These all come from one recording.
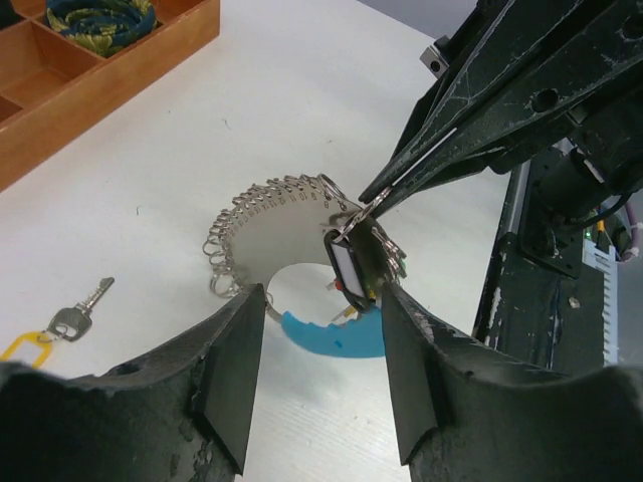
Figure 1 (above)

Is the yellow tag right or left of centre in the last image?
left
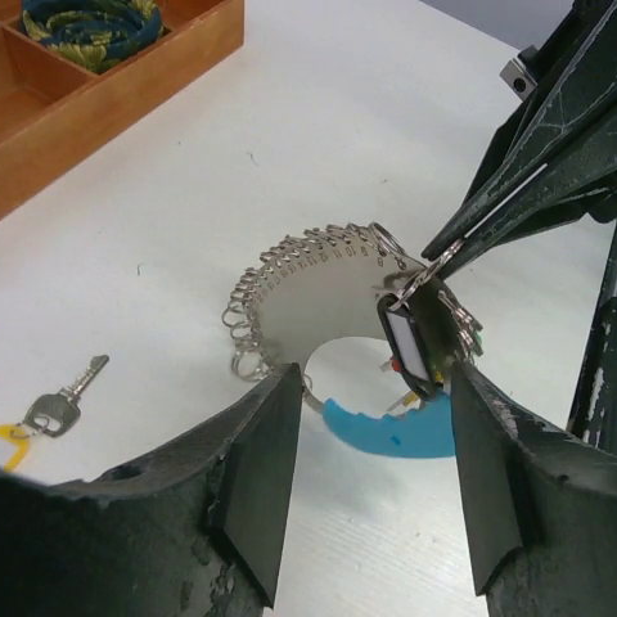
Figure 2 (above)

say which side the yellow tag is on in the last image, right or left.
left
